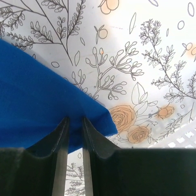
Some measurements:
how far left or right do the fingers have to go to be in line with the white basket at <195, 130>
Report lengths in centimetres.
15.2 cm to the right, approximately.
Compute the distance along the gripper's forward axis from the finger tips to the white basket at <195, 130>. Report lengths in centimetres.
1.9 cm along the approach axis.
